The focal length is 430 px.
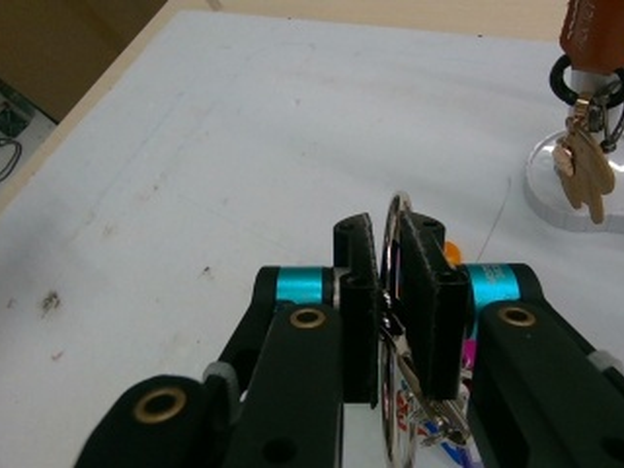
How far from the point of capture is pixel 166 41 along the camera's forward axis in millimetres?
509

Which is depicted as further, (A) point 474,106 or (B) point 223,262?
(B) point 223,262

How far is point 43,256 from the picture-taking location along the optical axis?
40.5 cm

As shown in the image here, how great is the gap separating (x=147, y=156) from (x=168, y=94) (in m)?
0.081

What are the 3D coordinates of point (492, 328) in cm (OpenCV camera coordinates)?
(2.9, 1.5, 6.6)

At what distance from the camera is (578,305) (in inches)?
7.69

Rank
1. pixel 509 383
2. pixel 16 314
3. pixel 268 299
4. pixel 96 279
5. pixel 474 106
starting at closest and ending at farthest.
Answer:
pixel 509 383 → pixel 268 299 → pixel 474 106 → pixel 96 279 → pixel 16 314

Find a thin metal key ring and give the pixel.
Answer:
[396,322]

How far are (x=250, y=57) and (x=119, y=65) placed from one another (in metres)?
0.260

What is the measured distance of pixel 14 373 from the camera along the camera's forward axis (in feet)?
1.130

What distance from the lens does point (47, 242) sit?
0.413 meters

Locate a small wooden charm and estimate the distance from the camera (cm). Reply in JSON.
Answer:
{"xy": [587, 176], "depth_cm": 17.0}

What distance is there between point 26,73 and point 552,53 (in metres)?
1.821

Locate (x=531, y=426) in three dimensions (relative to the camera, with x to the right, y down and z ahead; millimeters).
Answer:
(28, 24, 52)

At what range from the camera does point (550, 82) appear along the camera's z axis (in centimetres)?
15.2

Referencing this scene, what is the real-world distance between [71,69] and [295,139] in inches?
66.71

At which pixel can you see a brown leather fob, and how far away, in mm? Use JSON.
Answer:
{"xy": [607, 30], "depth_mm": 117}

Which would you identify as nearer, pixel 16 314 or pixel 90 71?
pixel 16 314

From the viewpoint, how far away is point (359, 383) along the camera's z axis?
0.274 feet

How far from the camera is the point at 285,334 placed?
0.216 feet
